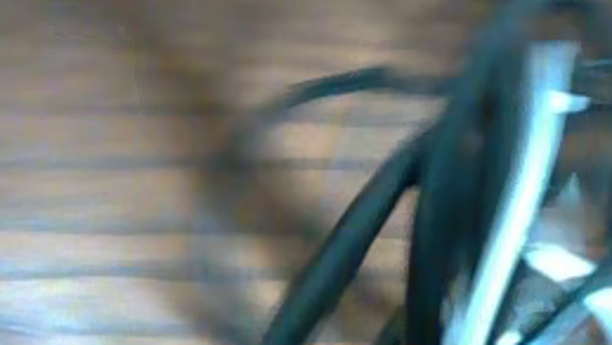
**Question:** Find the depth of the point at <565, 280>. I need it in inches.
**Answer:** About 9.8 inches from the camera.

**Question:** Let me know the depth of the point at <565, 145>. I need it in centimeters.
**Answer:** Close to 24.8 centimeters.

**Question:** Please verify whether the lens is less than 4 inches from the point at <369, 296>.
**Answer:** Nope

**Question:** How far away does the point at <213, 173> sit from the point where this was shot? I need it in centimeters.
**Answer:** 19.6 centimeters.

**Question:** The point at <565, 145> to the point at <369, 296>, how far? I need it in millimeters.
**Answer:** Roughly 87 millimeters in a straight line.

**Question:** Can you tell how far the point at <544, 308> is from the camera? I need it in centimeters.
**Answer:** 24.5 centimeters, roughly.

